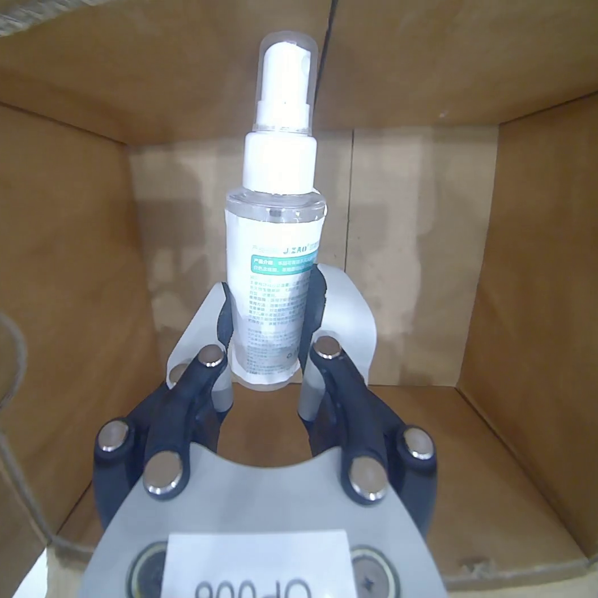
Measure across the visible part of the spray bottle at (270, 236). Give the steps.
Real size ≈ 14.5 cm
Opposite edges: (244, 384), (306, 35)
Apparent size = √((306 − 244)² + (384 − 35)²) = 354 px
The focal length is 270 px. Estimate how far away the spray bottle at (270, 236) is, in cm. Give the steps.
Distance = focal length × real size ÷ apparent size = 270 × 14.5 ÷ 354 = 11.1 cm
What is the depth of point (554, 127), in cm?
14.0
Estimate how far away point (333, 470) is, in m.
0.06
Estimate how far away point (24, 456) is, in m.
0.13
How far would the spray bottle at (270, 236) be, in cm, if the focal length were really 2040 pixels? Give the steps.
Distance = focal length × real size ÷ apparent size = 2040 × 14.5 ÷ 354 = 83.6 cm
